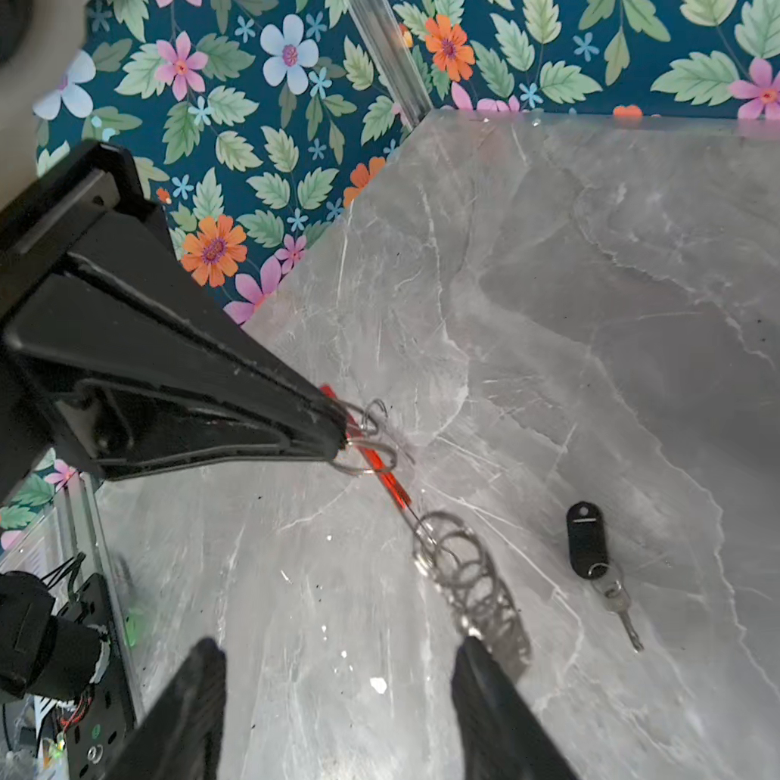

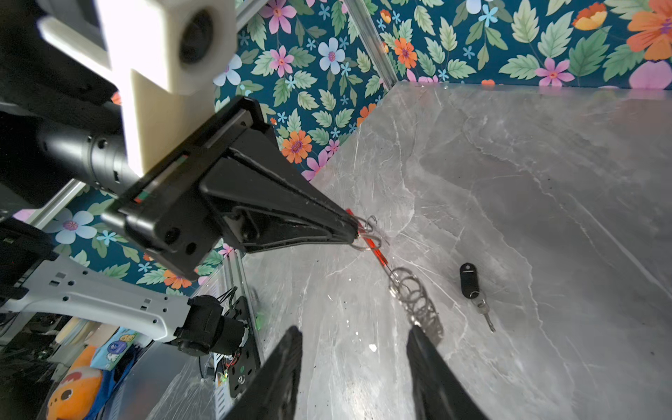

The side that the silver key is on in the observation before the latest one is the right.
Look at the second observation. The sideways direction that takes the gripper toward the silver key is right.
